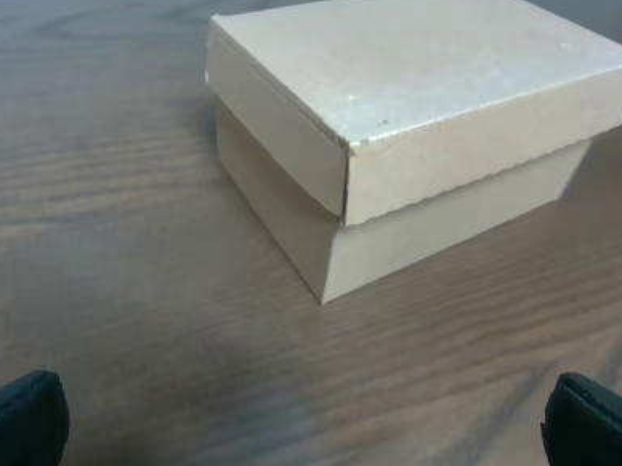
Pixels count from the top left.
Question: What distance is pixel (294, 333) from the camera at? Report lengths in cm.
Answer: About 26.2 centimeters.

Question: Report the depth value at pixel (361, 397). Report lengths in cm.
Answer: About 24.2 centimeters.

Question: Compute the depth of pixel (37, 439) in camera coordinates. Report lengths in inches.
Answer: About 3.5 inches.

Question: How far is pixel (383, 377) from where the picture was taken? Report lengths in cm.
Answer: About 25.1 centimeters.

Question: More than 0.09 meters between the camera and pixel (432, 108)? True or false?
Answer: True.

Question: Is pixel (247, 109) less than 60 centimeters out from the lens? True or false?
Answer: True.

